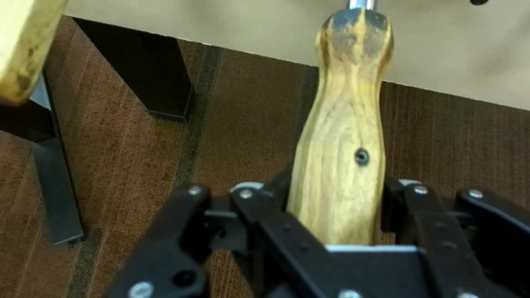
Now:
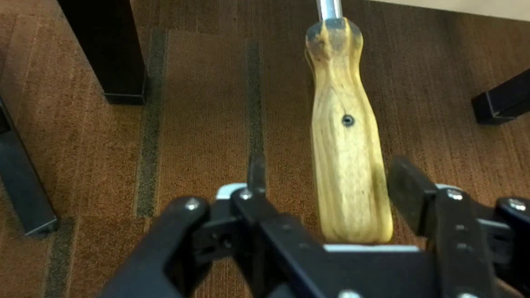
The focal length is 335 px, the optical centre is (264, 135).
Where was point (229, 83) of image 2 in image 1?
[278, 109]
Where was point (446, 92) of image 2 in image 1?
out of view
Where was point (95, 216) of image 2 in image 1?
[121, 231]
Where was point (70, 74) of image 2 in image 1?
[120, 81]
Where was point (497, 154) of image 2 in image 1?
out of view
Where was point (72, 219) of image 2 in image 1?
[100, 231]
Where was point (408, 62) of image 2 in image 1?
[496, 110]
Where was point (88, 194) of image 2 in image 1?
[119, 208]
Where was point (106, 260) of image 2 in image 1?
hidden
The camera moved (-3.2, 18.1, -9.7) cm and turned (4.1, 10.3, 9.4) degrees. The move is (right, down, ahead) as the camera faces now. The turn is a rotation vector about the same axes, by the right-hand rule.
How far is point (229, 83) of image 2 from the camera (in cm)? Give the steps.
In image 1: (278, 109)
Lens distortion: small
With the camera's turn undone = (278, 109) rotated by (-4.1, -10.3, -9.4) degrees = (215, 136)
Parallax in y = 136 - 83 = 53 px
Pixels from centre = 136 - 135 = 1 px
Depth = (focal length * move down - pixels from centre * move ahead) / parallax = (335 * 18.1 - 1 * (-9.7)) / 53 = (6063.5 - (-9.7)) / 53 = 6073.2 / 53 = 114.6 cm
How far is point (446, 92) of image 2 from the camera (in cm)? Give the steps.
In image 1: out of view, so can't triangulate
Estimated depth ≈ 129.6 cm
